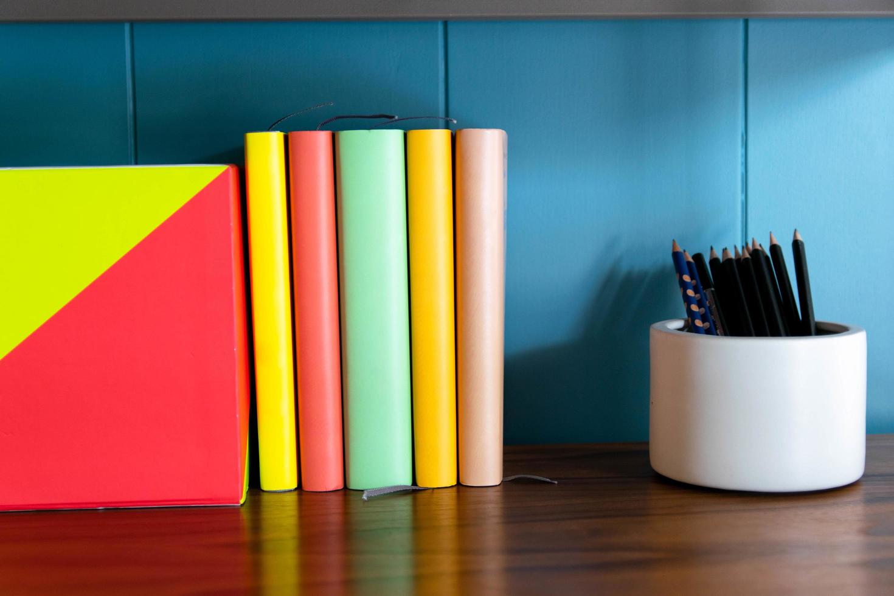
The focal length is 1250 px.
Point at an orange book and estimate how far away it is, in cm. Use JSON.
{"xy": [315, 308], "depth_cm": 72.8}
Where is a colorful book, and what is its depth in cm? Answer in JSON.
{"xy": [272, 309], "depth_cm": 72.9}
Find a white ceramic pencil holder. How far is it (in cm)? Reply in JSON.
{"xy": [758, 408], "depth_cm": 70.5}
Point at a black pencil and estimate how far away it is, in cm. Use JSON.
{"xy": [803, 285], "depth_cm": 75.3}
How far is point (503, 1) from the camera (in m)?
0.807
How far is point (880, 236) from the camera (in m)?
0.844
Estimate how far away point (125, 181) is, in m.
0.705
